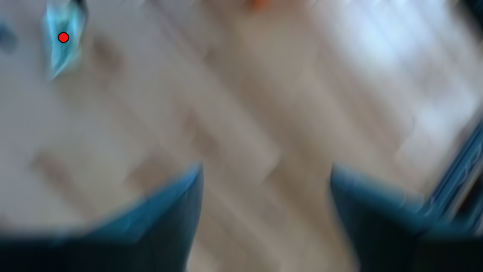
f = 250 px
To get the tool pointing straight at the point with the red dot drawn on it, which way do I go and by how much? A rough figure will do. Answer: left 179 millimetres, up 63 millimetres
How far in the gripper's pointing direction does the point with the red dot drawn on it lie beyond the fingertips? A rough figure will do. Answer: about 146 millimetres
